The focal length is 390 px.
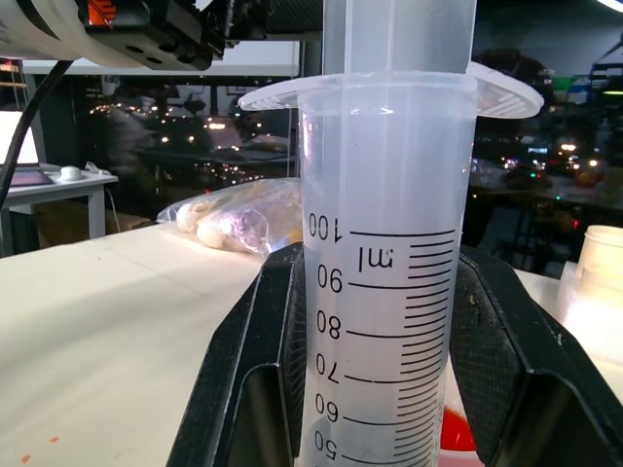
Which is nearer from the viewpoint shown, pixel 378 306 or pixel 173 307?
pixel 378 306

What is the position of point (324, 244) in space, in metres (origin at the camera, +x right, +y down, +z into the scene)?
(0.004, 0.002, 0.076)

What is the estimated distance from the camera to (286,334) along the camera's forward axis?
0.064m

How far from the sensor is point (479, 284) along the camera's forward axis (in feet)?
0.232

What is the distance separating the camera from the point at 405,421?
0.259ft

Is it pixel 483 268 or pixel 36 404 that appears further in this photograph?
pixel 36 404

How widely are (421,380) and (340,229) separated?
3.6 cm

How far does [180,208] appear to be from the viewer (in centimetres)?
67.6

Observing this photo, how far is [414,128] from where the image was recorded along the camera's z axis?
0.067 m

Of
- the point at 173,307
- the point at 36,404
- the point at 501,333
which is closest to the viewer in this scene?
the point at 501,333

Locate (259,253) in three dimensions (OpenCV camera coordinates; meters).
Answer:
(-0.067, 0.030, 0.583)

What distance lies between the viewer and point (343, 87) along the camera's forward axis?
0.224 ft

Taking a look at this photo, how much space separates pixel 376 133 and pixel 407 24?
2.0 centimetres

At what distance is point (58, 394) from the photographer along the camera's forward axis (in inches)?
12.69

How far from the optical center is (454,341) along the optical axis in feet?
0.262

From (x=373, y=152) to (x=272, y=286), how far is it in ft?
0.104

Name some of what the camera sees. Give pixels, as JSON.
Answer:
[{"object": "large clear plastic syringe", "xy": [384, 282]}]

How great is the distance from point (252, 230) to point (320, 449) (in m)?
0.497
